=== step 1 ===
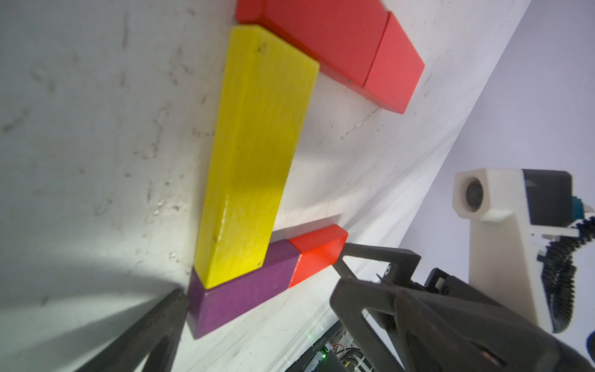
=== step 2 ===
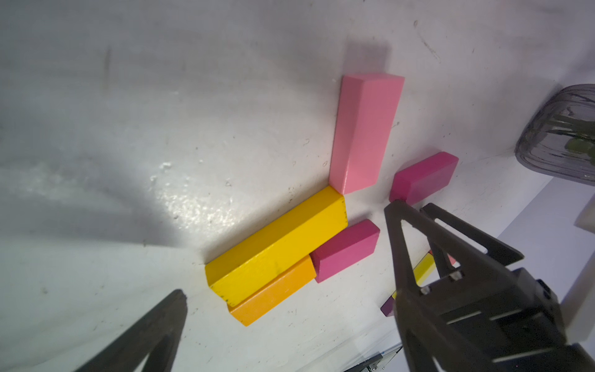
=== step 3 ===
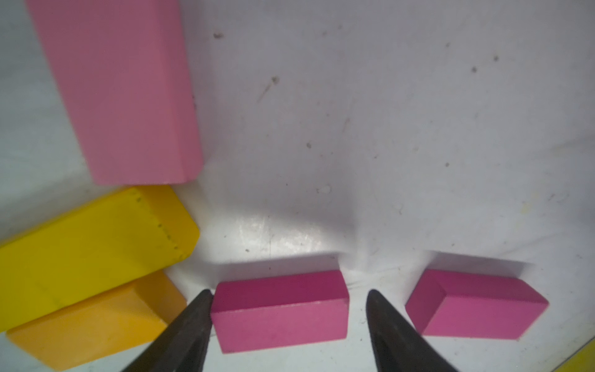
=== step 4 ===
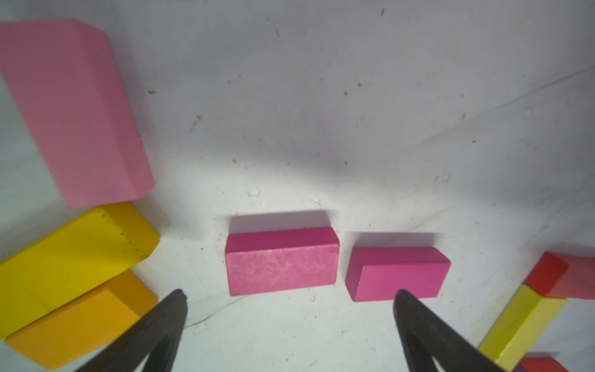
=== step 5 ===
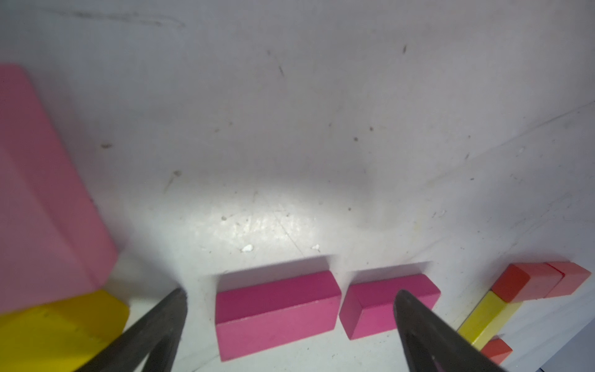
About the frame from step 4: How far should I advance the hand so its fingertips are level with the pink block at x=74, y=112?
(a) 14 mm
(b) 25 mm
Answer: (a)
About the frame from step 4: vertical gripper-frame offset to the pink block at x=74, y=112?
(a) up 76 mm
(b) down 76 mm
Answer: (a)
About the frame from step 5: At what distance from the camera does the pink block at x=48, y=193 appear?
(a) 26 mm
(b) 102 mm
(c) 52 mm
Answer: (c)
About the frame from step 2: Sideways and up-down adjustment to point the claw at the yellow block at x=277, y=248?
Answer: left 9 mm, then up 2 mm
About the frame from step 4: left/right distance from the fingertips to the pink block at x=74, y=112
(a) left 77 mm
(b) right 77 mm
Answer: (a)
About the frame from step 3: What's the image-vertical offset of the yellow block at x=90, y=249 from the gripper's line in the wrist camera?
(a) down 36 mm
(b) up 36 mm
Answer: (b)
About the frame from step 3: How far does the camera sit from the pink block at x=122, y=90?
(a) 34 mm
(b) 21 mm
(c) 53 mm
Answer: (c)
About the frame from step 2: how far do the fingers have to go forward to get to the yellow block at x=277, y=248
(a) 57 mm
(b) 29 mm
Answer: (b)
